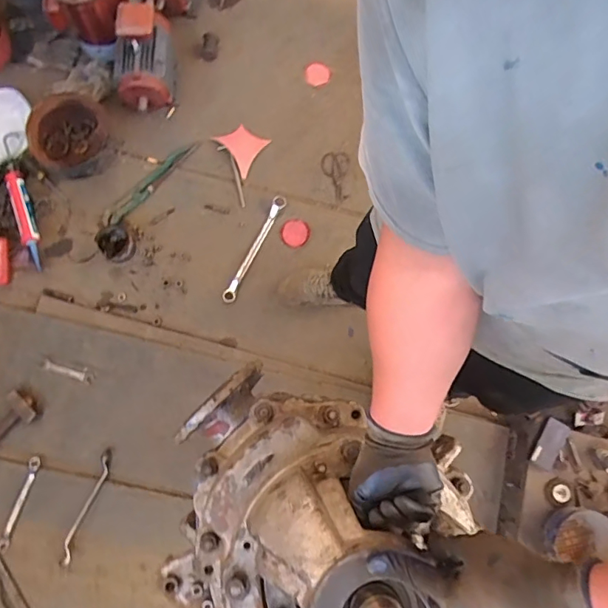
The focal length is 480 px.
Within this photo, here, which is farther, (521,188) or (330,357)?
(330,357)

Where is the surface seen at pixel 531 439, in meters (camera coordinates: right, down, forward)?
(0.625, 0.376, 1.389)

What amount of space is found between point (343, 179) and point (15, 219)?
3.390ft

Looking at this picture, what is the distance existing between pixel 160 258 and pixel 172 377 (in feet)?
1.206

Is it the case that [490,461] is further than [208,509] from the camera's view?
Yes

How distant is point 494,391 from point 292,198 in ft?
2.978

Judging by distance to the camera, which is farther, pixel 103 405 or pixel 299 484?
pixel 103 405

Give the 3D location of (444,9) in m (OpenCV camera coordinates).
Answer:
(0.059, -0.125, 0.208)

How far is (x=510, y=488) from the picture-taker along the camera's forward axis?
4.667 feet

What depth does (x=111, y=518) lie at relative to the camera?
1302 millimetres

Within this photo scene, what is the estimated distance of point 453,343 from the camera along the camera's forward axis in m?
0.482

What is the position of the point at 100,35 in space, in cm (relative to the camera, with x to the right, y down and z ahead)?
(-70.4, -92.9, 160.2)

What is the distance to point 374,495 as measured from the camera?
0.583m

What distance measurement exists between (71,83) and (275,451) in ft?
4.772

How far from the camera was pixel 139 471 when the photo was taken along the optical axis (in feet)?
4.342

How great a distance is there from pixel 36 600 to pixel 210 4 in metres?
1.963

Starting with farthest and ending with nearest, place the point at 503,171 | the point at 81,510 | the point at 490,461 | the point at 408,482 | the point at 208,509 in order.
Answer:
the point at 490,461 → the point at 81,510 → the point at 208,509 → the point at 408,482 → the point at 503,171

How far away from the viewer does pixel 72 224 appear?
144.2cm

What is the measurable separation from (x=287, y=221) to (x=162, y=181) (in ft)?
1.385

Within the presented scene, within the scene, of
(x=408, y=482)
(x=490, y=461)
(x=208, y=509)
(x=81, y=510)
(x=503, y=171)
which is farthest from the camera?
(x=490, y=461)

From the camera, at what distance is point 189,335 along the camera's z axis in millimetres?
1422

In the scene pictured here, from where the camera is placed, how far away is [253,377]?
3.042 feet

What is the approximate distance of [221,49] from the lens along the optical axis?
65.30 inches
